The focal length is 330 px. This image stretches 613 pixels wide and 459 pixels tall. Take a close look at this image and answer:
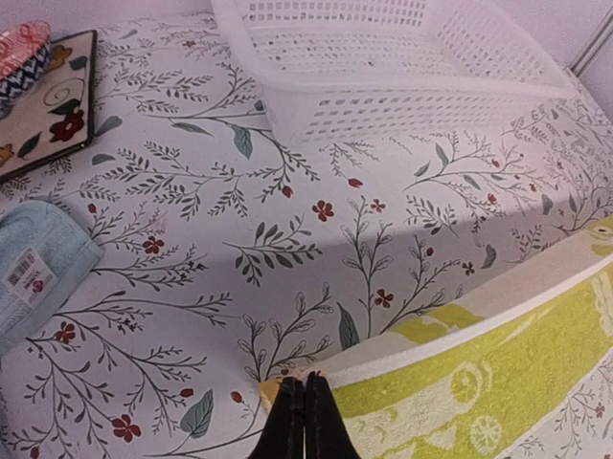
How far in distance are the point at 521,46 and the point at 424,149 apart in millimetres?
194

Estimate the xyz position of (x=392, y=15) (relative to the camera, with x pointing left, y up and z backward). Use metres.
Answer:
(-0.121, 0.286, -0.373)

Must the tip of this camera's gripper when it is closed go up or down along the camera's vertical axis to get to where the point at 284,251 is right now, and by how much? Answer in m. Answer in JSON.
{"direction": "up", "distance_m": 0.034}

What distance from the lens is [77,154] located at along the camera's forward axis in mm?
235

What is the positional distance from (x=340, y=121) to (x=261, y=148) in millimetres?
75

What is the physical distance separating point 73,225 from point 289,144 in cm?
17.6

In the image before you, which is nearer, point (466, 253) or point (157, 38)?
point (466, 253)

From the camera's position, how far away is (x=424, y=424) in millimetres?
180

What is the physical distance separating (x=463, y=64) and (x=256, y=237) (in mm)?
357

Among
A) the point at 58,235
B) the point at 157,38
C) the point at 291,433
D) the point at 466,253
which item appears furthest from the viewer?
the point at 157,38

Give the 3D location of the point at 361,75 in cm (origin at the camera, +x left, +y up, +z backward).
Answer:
(-3.2, 8.4, -16.8)

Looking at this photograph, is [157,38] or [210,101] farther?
[157,38]

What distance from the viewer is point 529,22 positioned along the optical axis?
1.444ft

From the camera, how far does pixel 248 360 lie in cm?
18.9

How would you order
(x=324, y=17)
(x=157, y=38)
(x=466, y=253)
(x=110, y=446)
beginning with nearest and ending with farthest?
(x=110, y=446) → (x=466, y=253) → (x=157, y=38) → (x=324, y=17)

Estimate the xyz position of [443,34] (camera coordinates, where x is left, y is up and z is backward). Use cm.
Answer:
(-19.7, 26.7, -37.6)

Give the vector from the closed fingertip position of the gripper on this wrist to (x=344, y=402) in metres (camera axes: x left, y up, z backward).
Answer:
(-0.023, -0.051, -0.075)

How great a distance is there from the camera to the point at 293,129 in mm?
223

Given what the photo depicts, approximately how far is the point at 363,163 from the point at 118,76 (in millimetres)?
268

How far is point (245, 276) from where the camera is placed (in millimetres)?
214

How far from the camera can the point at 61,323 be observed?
17.5cm

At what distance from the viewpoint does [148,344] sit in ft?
0.600

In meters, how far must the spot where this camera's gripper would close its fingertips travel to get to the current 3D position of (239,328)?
0.113

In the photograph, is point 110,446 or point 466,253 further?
point 466,253

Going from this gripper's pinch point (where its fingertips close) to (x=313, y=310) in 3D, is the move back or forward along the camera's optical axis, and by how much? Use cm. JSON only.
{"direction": "forward", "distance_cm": 11.8}

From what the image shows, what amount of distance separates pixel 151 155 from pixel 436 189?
0.247 metres

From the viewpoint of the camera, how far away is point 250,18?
327mm
